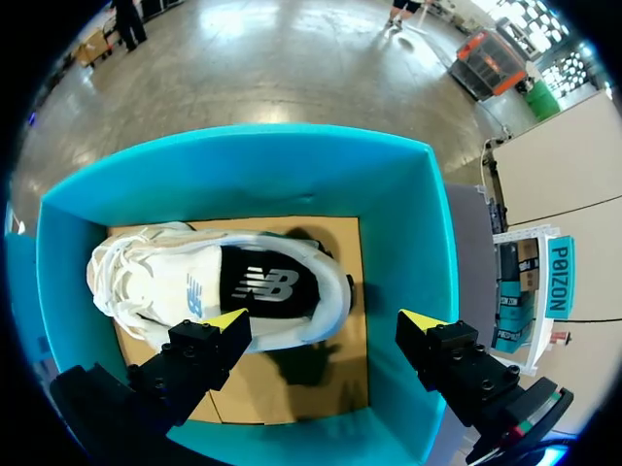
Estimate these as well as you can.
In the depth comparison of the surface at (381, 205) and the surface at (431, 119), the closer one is the surface at (381, 205).
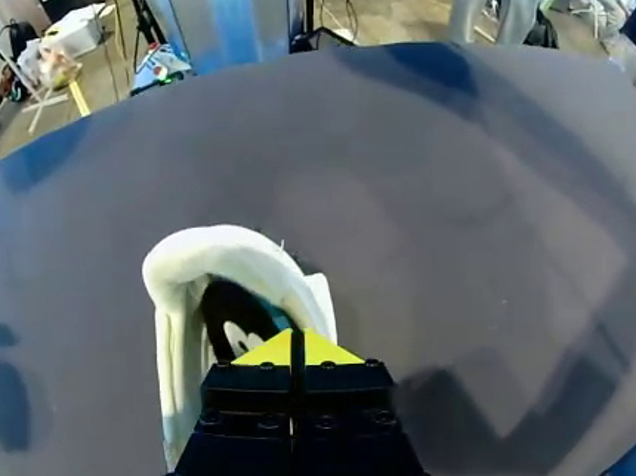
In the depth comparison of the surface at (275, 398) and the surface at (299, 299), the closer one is the surface at (275, 398).
